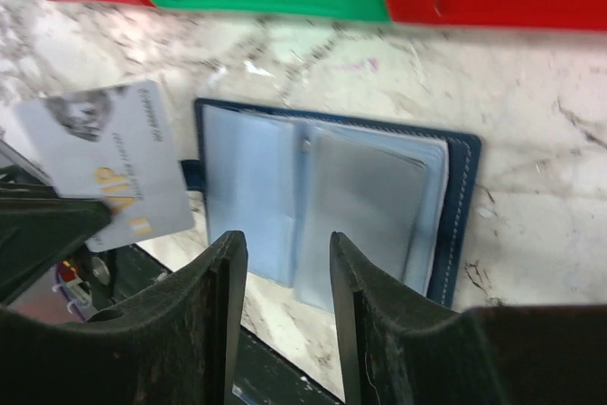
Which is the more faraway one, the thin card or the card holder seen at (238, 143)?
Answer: card holder
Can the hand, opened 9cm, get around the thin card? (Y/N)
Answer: Y.
